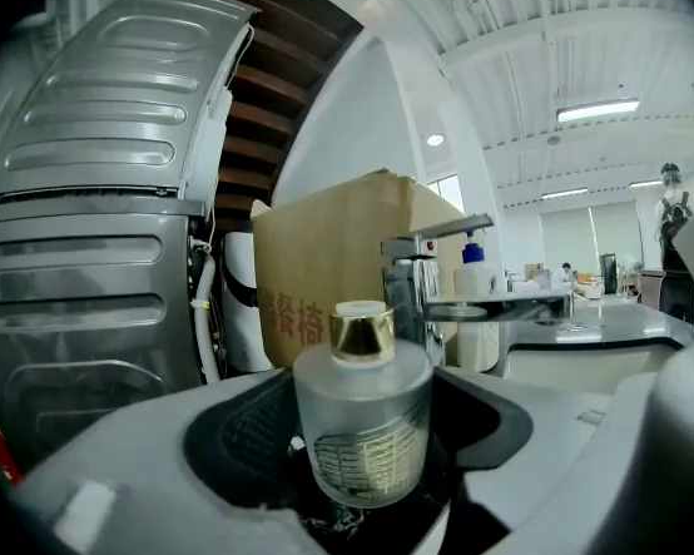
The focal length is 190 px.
Input: Is it the case that the spot at pixel <434, 272> is closer to the camera than the cardboard box seen at <331, 262>? (Y/N)
Output: Y
Input: Let me know the depth of the bottle seen at <363, 425>. (in meters)
Output: 0.056 m
Input: How far is it from the bottle seen at <363, 425> over to the spot at pixel <487, 251>? (in meters)
Output: 1.578 m
Input: Tell me the distance from the camera to the spot at pixel <440, 345>. (in meters)
Output: 0.160 m
Input: What distance separates the spot at pixel <193, 328> from the camera? (in meters)
Output: 0.276 m
